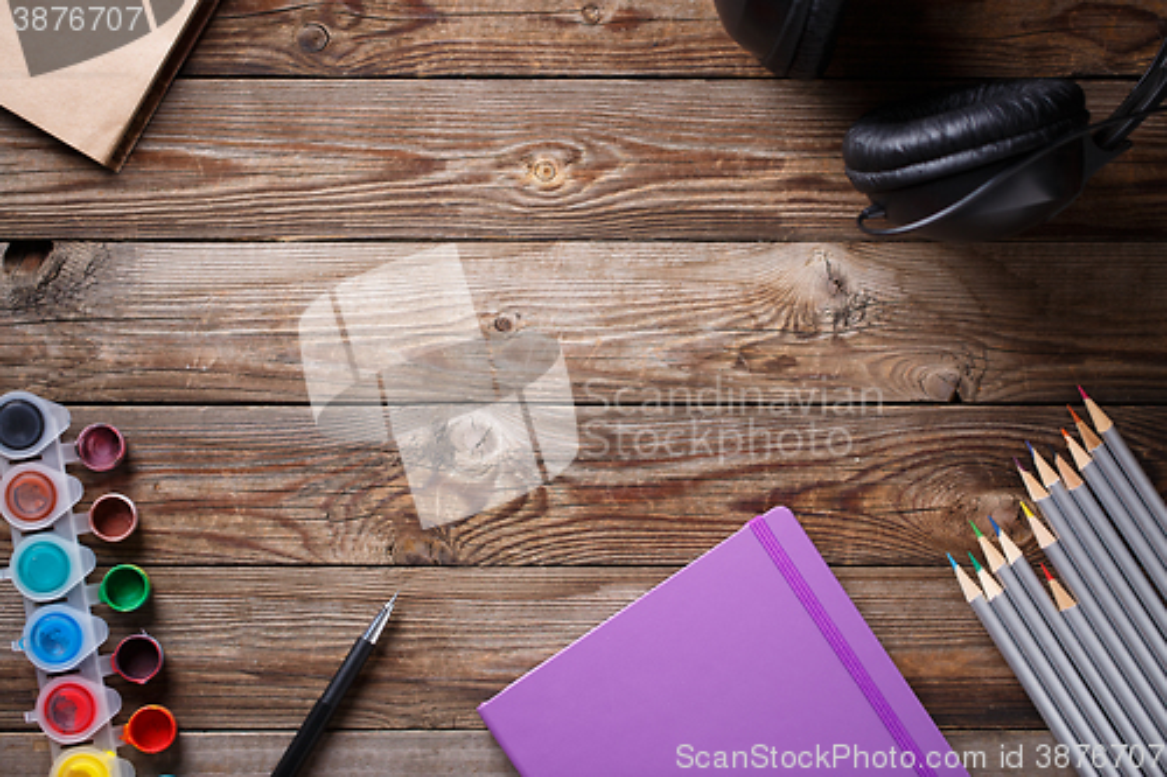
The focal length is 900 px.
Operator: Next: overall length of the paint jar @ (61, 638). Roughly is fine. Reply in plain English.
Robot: Measured along its longest side, the paint jar @ (61, 638) is about 0.03 m.
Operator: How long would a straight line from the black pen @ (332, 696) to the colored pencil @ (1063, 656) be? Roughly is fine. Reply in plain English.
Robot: The direct distance between the black pen @ (332, 696) and the colored pencil @ (1063, 656) works out to 0.26 m.
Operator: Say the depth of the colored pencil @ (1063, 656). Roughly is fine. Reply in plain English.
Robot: Seen from the camera, the colored pencil @ (1063, 656) lies at a depth of 0.32 m.
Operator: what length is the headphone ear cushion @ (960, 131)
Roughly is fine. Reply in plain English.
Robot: The actual length of the headphone ear cushion @ (960, 131) is close to 0.08 m.
